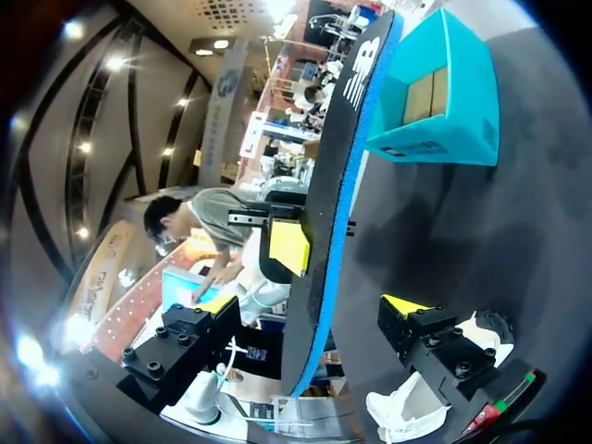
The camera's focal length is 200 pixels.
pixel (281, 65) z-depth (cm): 454.6
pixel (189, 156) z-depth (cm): 575.4
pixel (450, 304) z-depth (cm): 24.4
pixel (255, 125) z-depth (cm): 561.8
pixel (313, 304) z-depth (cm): 9.5
